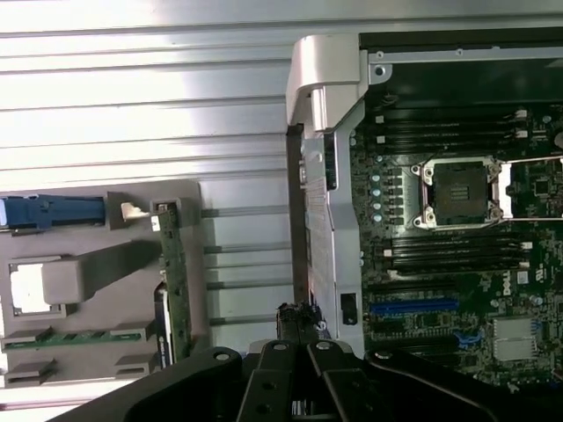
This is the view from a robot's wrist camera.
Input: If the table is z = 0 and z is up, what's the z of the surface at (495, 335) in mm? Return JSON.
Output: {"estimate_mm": 22}
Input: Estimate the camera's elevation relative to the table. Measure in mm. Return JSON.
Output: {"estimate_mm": 378}
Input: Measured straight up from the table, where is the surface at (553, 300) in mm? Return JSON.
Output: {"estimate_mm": 15}
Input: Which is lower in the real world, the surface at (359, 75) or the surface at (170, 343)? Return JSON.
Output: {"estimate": "surface at (170, 343)"}
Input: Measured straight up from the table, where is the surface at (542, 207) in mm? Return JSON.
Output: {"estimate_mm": 16}
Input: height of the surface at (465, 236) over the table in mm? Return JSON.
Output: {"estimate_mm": 17}
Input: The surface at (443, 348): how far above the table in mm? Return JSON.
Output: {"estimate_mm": 18}
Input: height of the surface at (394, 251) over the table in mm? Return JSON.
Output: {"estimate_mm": 20}
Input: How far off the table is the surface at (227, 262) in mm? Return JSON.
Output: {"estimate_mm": 0}
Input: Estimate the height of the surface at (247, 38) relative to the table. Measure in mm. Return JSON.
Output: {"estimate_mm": 0}
